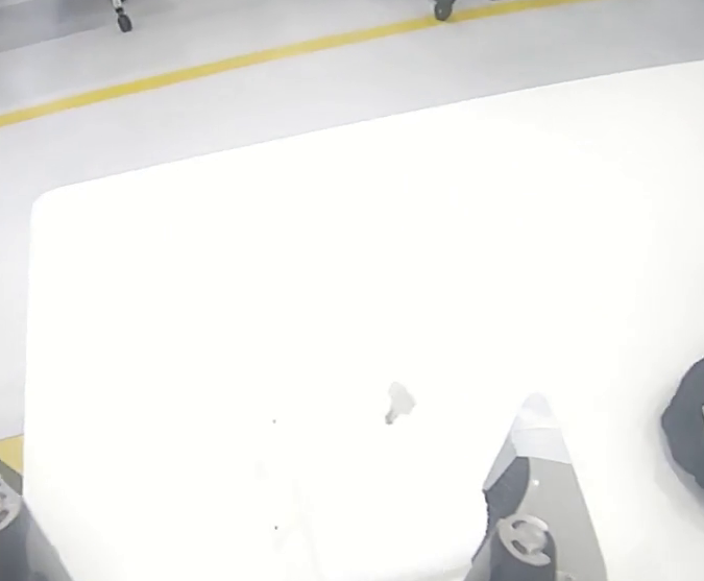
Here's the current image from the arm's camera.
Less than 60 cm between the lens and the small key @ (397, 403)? yes
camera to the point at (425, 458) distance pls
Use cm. 36.3
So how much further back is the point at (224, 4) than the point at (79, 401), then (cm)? 219.7
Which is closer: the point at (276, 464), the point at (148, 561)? point at (148, 561)
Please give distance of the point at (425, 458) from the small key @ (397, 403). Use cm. 4.9
